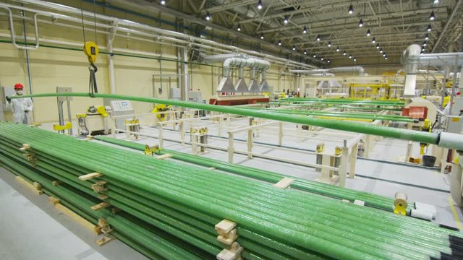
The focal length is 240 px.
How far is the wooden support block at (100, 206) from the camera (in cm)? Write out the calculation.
Edge pixels: (91, 208), (108, 203)
Real span ~ 15.2 cm
Span in the image = sqrt((108 - 91)**2 + (208 - 203)**2) = 18 px
Distance = focal length * real span / span in the image = 240 * 15.2 / 18 = 202.7 cm
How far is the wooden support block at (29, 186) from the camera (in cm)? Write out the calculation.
Edge pixels: (15, 176), (42, 194)
Real span ~ 43.8 cm
Span in the image = sqrt((42 - 15)**2 + (194 - 176)**2) = 32 px
Distance = focal length * real span / span in the image = 240 * 43.8 / 32 = 328.5 cm
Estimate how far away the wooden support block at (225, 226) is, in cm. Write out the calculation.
Edge pixels: (217, 233), (234, 222)
Real span ~ 10.3 cm
Span in the image = sqrt((234 - 217)**2 + (233 - 222)**2) = 20 px
Distance = focal length * real span / span in the image = 240 * 10.3 / 20 = 123.6 cm
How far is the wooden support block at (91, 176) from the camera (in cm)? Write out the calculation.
Edge pixels: (79, 179), (100, 173)
Real span ~ 18.3 cm
Span in the image = sqrt((100 - 79)**2 + (179 - 173)**2) = 22 px
Distance = focal length * real span / span in the image = 240 * 18.3 / 22 = 199.6 cm
